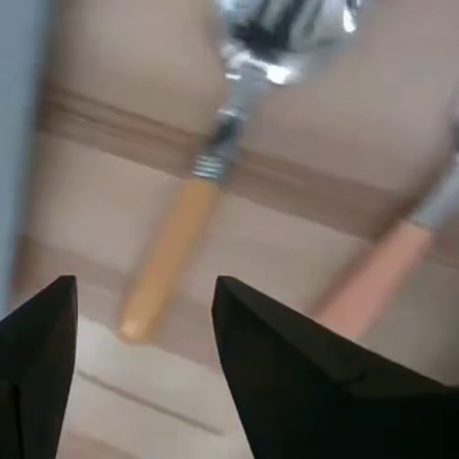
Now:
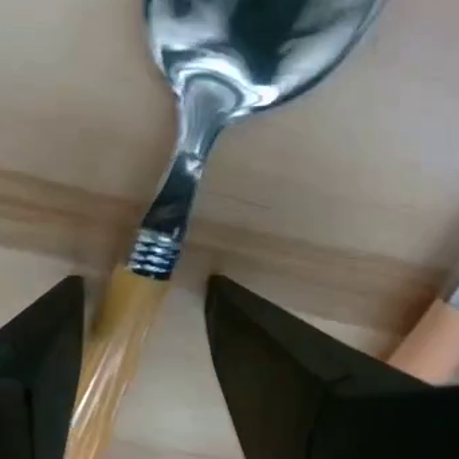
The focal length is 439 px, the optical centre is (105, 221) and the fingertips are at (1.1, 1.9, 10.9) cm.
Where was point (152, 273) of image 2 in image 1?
[210, 179]
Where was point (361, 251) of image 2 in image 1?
[352, 179]
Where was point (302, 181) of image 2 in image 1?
[316, 131]
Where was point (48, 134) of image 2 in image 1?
[156, 91]
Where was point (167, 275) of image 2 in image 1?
[220, 181]
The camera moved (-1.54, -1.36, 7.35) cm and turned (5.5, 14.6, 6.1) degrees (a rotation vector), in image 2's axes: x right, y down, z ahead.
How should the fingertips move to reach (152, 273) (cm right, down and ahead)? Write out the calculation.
In image 1: (210, 179)
Lens distortion: small
Corrected for the turn = (210, 179) rotated by (-5.5, -14.6, -6.1) degrees = (93, 217)
Parallax in x = 93 - 152 = -59 px
Pixels from centre = 93 - 105 = -12 px
Depth = (focal length * move right - pixels from centre * move ahead) / parallax = (439 * (-1.54) - (-12) * 7.35) / (-59) = (-676.06 - (-88.2)) / (-59) = -587.86 / (-59) = 10.0 cm
Right of the camera = (x - centre x) * depth / focal length = (152 - 105) * 10.0 / 439 = 1.1 cm
Down from the camera = (y - centre y) * depth / focal length = (273 - 221) * 10.0 / 439 = 1.2 cm
From the fingertips = (right, down, depth) - fingertips = (1.1, 1.2, 10.0) - (1.1, 1.9, 10.9) = (0.0, -0.7, -0.9) cm
If I closed now, would that point be between the fingertips? yes
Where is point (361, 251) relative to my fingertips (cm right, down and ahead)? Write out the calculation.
In image 1: (352, 179)
Lens distortion: small
Corrected for the turn = (352, 179) rotated by (-5.5, -14.6, -6.1) degrees = (217, 206)
Parallax in x = 217 - 361 = -144 px
Pixels from centre = 217 - 105 = 112 px
Depth = (focal length * move right - pixels from centre * move ahead) / parallax = (439 * (-1.54) - 112 * 7.35) / (-144) = (-676.06 - 823.2) / (-144) = -1499.26 / (-144) = 10.4 cm
Right of the camera = (x - centre x) * depth / focal length = (361 - 105) * 10.4 / 439 = 6.1 cm
Down from the camera = (y - centre y) * depth / focal length = (251 - 221) * 10.4 / 439 = 0.7 cm
From the fingertips = (right, down, depth) - fingertips = (6.1, 0.7, 10.4) - (1.1, 1.9, 10.9) = (5.0, -1.2, -0.5) cm
If I closed now, would that point be between the fingertips? no
